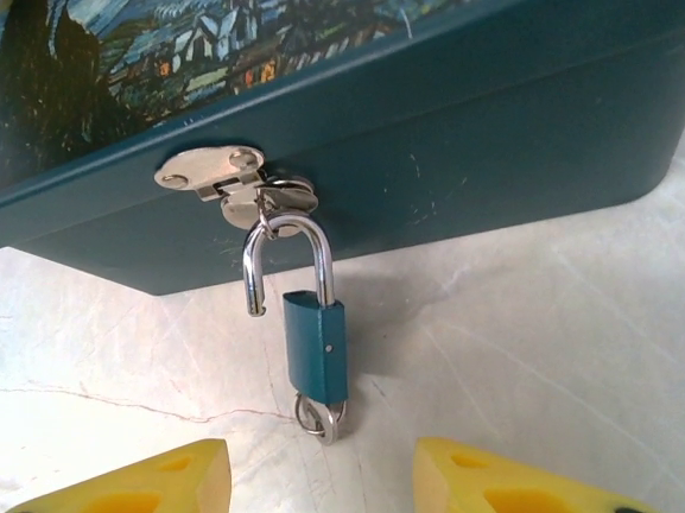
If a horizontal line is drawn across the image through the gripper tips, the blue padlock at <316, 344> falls above it.
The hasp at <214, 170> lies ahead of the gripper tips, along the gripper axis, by 2.0 cm.
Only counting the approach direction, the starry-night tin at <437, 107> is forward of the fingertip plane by 1.2 cm.
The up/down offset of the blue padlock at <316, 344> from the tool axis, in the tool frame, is 1.0 cm up.
